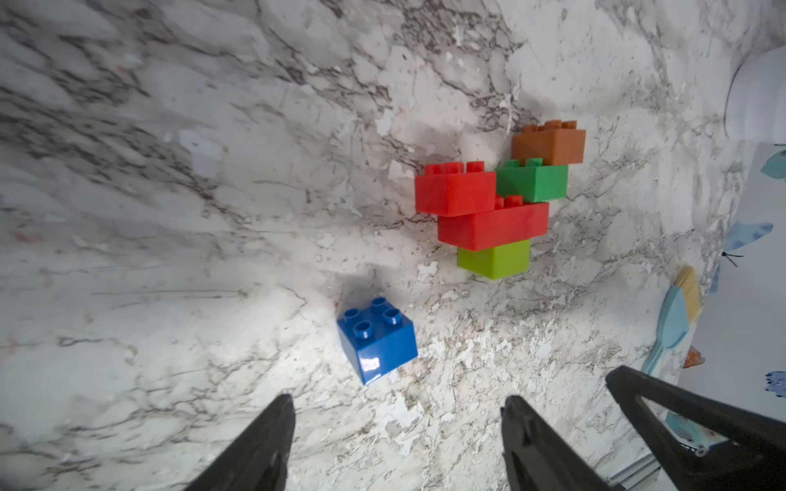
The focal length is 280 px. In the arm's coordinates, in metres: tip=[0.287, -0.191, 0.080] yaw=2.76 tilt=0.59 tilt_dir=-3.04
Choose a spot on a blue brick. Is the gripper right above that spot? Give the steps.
Blue brick: at (375, 329)
Going straight down, the gripper lands at: (352, 349)
Gap right in the picture ≈ 0.013 m
Gap up in the picture ≈ 0.004 m
Picture right, in the arm's axes = (cos(yaw), sin(yaw)) = (cos(2.76), sin(2.76)) = (-0.928, 0.372)
Picture up, in the arm's axes = (-sin(yaw), cos(yaw)) = (-0.372, -0.928)
Move = gap right × picture right + gap up × picture up = 0.013 × (-0.928, 0.372) + 0.004 × (-0.372, -0.928) = (-0.014, 0.001) m
Goal = tip + move = (0.287, -0.191) + (-0.014, 0.001) = (0.273, -0.190) m
Distance to move = √((-0.014)² + 0.001²) = 0.014 m
Lined up (within 0.02 m)? 0.014 < 0.02, so yes
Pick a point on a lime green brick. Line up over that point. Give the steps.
Lime green brick: at (500, 261)
Going straight down, the gripper lands at: (352, 349)
Gap right in the picture ≈ 0.089 m
Gap up in the picture ≈ 0.030 m
Picture right, in the arm's axes = (cos(yaw), sin(yaw)) = (cos(2.76), sin(2.76)) = (-0.928, 0.372)
Picture up, in the arm's axes = (-sin(yaw), cos(yaw)) = (-0.372, -0.928)
Move = gap right × picture right + gap up × picture up = 0.089 × (-0.928, 0.372) + 0.030 × (-0.372, -0.928) = (-0.094, 0.005) m
Goal = tip + move = (0.287, -0.191) + (-0.094, 0.005) = (0.193, -0.186) m
Distance to move = √((-0.094)² + 0.005²) = 0.094 m
Lined up already (within 0.02 m)? 0.094 ≥ 0.02, so no
